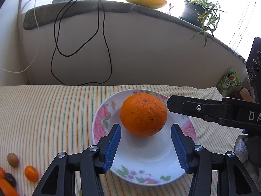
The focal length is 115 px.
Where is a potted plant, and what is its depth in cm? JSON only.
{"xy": [202, 12], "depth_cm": 31.1}
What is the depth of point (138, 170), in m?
0.133
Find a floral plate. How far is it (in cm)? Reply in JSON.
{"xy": [148, 170], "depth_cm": 13.7}
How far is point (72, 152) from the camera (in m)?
0.134
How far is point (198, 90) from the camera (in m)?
0.353
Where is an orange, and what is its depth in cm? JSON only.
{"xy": [143, 114], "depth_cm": 15.8}
